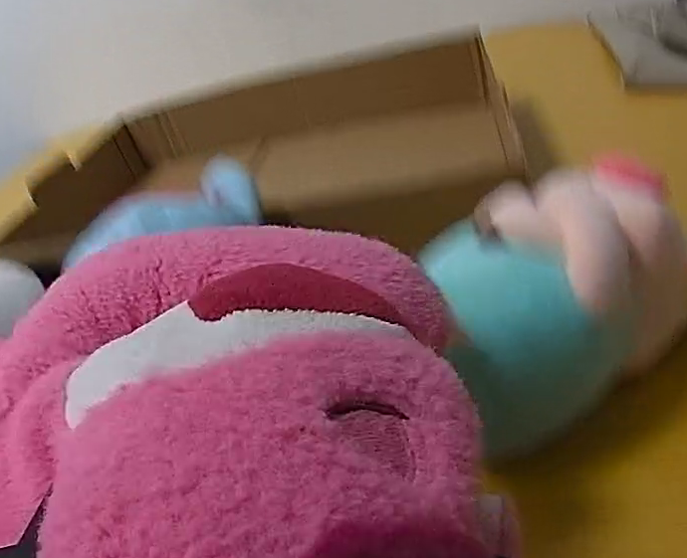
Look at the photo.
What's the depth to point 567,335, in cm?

21.9

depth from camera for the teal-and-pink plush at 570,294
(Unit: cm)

21.9

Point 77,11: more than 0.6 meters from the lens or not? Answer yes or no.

yes

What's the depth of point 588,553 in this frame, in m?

0.223

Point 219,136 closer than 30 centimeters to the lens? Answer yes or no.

no

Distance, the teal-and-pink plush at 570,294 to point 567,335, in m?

0.015

